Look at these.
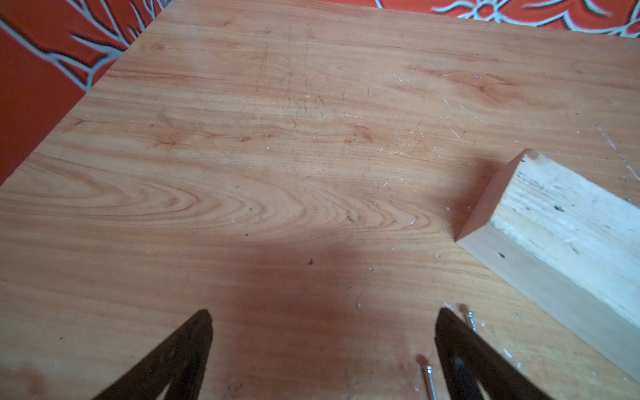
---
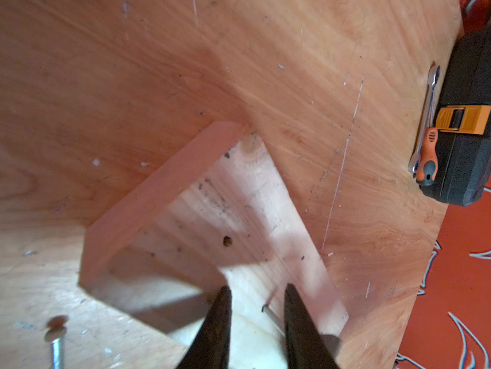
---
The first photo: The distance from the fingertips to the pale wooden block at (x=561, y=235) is 0.152m.
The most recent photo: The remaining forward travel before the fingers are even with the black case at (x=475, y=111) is 0.242m.
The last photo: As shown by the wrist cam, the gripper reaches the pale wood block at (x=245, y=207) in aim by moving up.
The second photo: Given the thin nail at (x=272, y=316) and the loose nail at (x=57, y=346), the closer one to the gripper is the thin nail.
